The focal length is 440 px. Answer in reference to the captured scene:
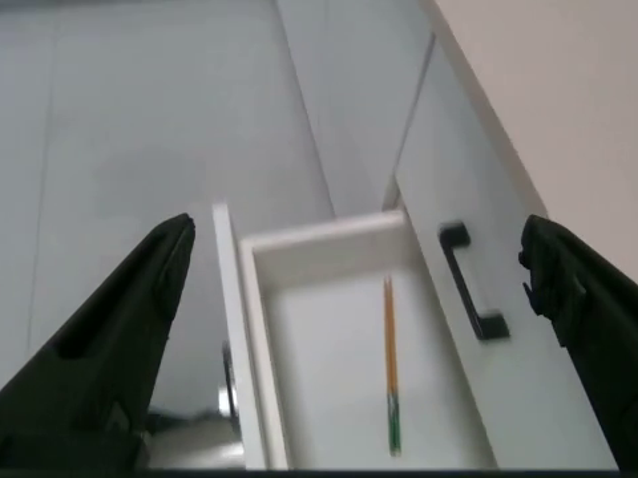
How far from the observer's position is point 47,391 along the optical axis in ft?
0.227

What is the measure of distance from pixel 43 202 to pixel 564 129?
3.975 ft

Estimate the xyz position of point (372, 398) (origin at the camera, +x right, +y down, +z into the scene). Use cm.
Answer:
(7.0, 21.1, 56.2)

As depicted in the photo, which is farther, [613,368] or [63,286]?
[63,286]

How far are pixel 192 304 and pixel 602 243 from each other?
0.893 metres

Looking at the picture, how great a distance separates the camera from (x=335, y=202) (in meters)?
0.966

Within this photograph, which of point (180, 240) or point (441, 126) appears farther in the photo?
point (441, 126)

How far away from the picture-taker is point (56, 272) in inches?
40.09

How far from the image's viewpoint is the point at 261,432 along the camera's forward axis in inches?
15.66

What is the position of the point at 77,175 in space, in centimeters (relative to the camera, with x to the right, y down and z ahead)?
(-63.3, -16.5, 113.9)

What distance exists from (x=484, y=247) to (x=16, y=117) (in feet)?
4.563

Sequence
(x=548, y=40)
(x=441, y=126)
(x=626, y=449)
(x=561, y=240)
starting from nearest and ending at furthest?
1. (x=626, y=449)
2. (x=561, y=240)
3. (x=548, y=40)
4. (x=441, y=126)

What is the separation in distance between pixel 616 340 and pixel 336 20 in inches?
28.42

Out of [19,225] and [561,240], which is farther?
[19,225]

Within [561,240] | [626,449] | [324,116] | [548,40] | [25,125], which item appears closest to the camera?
[626,449]

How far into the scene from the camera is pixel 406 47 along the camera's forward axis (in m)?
0.420

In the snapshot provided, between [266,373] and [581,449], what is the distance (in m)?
0.296

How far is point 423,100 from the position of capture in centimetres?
40.9

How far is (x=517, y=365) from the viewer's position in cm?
31.7

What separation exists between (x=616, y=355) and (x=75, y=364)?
0.100 m

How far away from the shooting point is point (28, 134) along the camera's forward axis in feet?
3.975

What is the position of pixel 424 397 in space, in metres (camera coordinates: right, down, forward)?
(0.138, 0.209, 0.560)

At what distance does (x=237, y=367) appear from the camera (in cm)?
40.8
